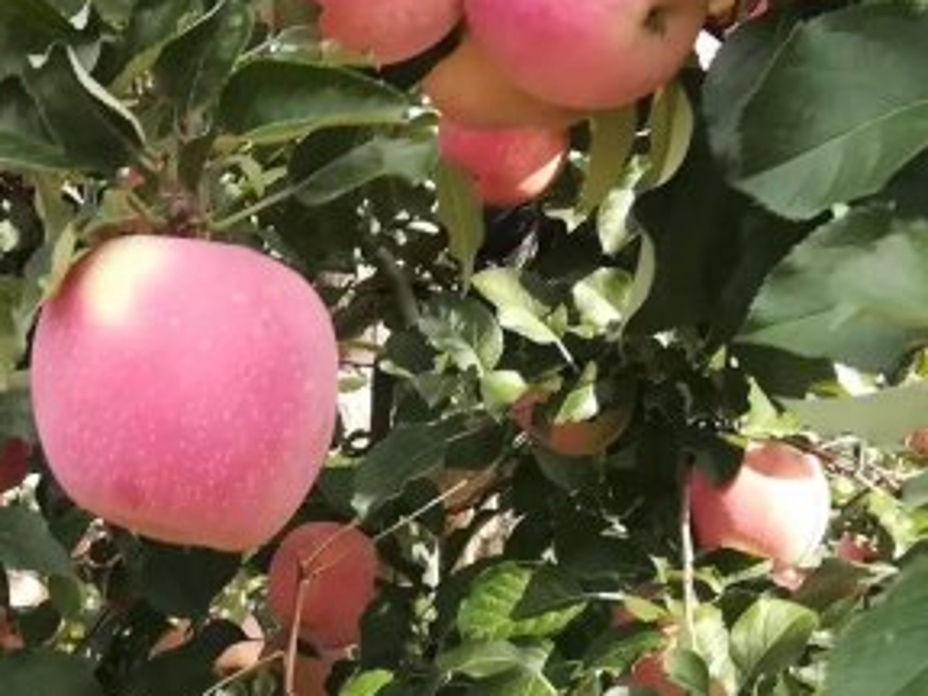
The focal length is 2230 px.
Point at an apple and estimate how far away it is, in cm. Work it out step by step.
Pixel: (185, 391)
Edges: (85, 259), (285, 526)
Span in the image = √((285 - 85)² + (526 - 259)²) = 334 px
True span ≈ 9.3 cm
Distance from the camera = focal length · true span / span in the image = 2230 · 9.3 / 334 = 62.1 cm
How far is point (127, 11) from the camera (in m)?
0.59
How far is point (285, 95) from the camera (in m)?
0.58
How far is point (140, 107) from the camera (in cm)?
60.6
